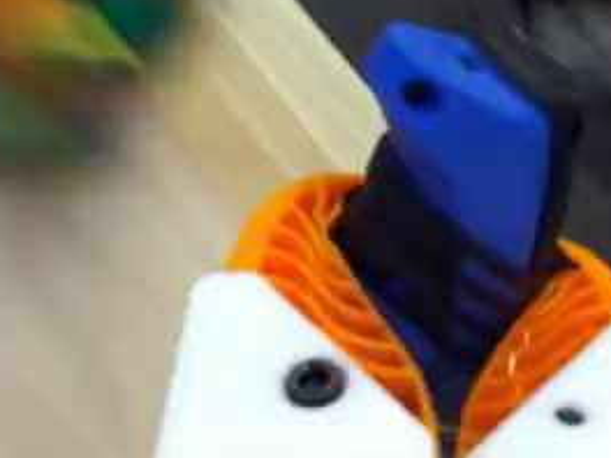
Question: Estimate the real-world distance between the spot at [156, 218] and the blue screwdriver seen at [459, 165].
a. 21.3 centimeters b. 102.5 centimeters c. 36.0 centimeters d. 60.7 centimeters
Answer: c

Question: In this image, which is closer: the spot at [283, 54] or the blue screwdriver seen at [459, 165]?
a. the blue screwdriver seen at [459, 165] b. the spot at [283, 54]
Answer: a

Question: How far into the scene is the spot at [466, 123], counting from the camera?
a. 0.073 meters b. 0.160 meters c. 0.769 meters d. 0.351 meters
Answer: b

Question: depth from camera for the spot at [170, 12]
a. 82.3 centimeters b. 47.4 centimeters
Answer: b

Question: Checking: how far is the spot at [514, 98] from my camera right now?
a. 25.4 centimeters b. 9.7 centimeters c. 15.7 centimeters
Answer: c

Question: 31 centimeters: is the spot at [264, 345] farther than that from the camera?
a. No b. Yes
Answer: a

